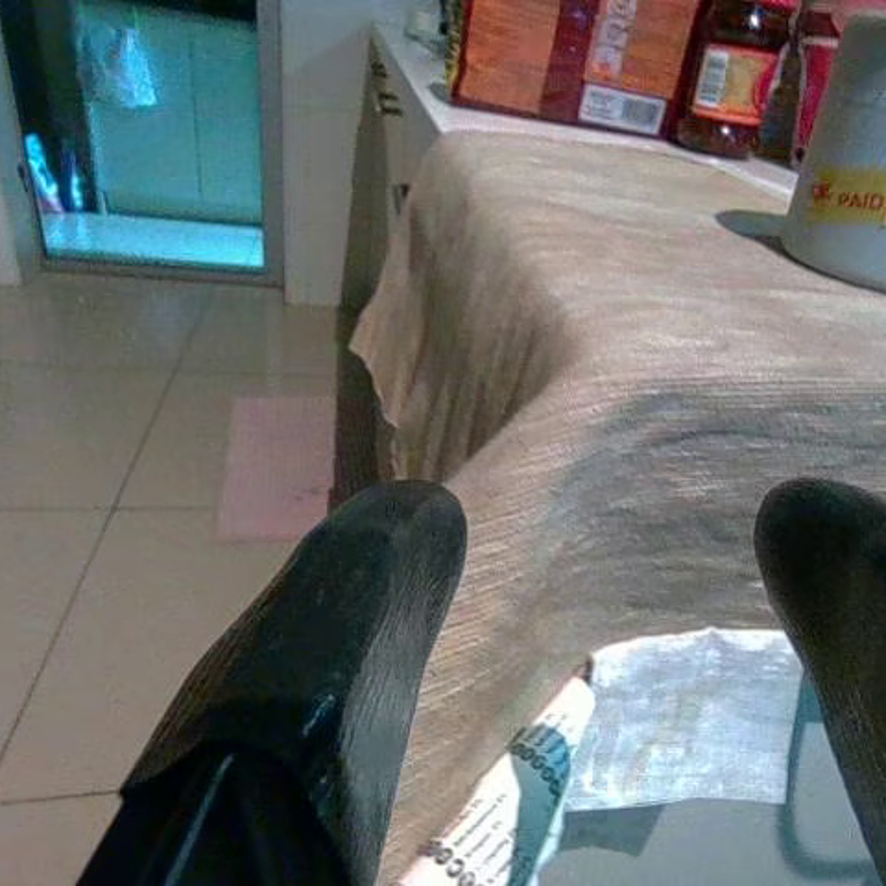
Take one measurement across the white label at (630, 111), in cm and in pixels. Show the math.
Physical span ≈ 6.7 cm
Edge pixels: (583, 101), (662, 118)
Span in the image = √((662 - 583)² + (118 - 101)²) = 81 px
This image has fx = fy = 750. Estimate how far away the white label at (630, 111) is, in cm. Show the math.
Depth = focal length × physical span / span in the image = 750 × 6.7 / 81 = 62.0 cm
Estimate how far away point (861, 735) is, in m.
0.078
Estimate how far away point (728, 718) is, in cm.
24.4
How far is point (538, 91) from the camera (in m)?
0.587
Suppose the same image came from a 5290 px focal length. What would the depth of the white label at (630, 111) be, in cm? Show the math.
Depth = focal length × physical span / span in the image = 5290 × 6.7 / 81 = 437.6 cm
